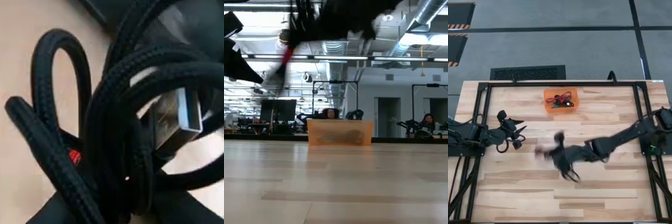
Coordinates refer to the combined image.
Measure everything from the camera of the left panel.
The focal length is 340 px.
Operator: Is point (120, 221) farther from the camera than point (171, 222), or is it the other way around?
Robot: point (120, 221)
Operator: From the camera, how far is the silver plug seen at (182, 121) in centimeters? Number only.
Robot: 8.6
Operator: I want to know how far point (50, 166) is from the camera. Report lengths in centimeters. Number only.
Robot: 7.9
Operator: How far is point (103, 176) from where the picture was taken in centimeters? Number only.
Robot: 8.9
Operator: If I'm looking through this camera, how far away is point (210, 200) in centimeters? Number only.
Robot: 43.5
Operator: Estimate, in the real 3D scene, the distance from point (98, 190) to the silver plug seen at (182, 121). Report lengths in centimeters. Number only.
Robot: 2.9
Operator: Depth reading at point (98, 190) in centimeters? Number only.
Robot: 9.1
